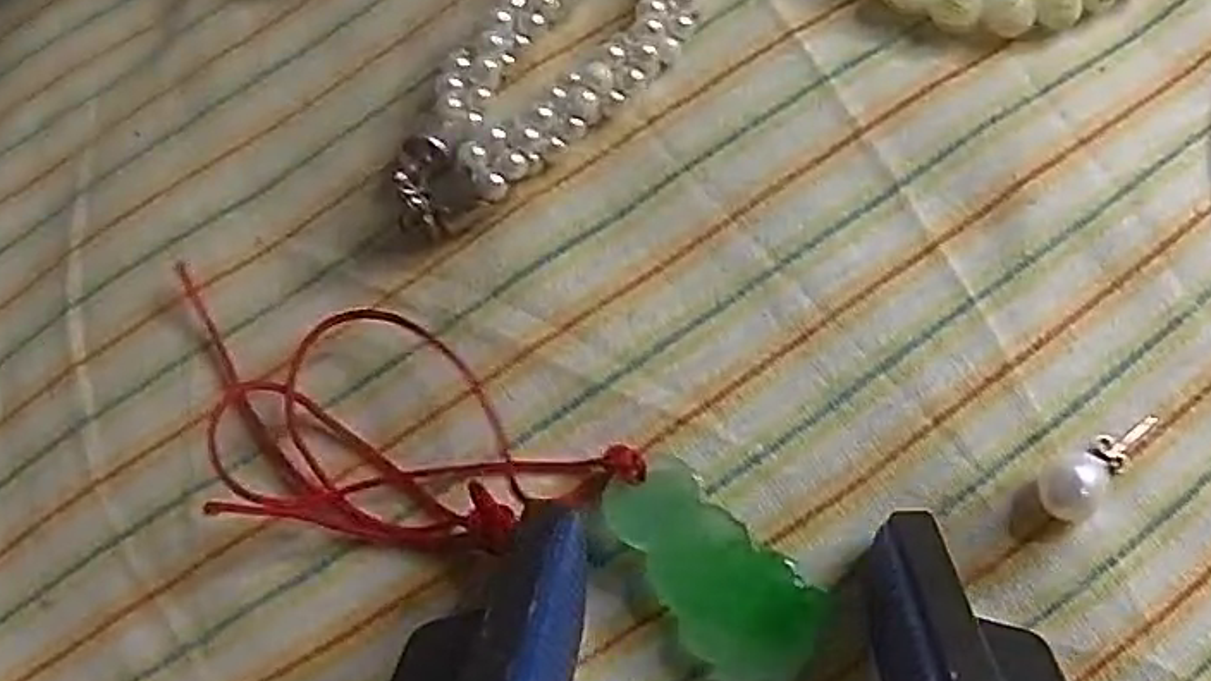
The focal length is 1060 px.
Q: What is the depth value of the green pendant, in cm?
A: about 11.5 cm
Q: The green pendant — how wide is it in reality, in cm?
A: about 1.3 cm
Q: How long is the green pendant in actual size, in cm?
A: about 3.0 cm
